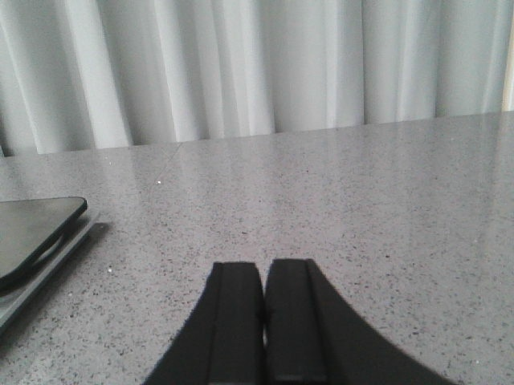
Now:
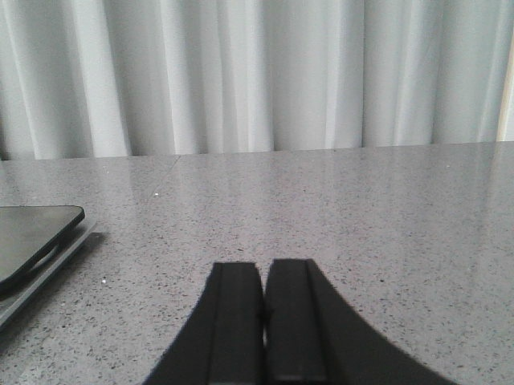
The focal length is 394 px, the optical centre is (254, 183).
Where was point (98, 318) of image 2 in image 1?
[105, 306]
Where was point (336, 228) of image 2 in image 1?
[340, 206]
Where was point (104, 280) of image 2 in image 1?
[109, 269]
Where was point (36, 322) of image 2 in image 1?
[44, 313]
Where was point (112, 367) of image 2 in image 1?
[121, 354]
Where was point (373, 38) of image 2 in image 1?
[371, 12]
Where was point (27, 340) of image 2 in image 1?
[36, 331]
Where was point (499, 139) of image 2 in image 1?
[504, 109]
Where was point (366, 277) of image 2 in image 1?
[371, 254]
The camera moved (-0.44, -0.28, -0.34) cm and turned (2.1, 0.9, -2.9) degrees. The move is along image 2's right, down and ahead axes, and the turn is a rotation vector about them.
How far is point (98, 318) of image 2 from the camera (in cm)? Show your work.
Same point in image 1: (105, 306)
Lens distortion: small
With the camera's turn undone = (105, 306) rotated by (-2.1, -0.9, 2.9) degrees = (90, 315)
Parallax in x = 90 − 98 = -8 px, too small to triangulate
Depth by eye ≈ 28.3 cm
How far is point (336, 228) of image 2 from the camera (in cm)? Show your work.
Same point in image 1: (340, 206)
Lens distortion: small
With the camera's turn undone = (340, 206) rotated by (-2.1, -0.9, 2.9) degrees = (332, 225)
Parallax in x = 332 − 336 = -4 px, too small to triangulate
Depth by eye ≈ 40.2 cm
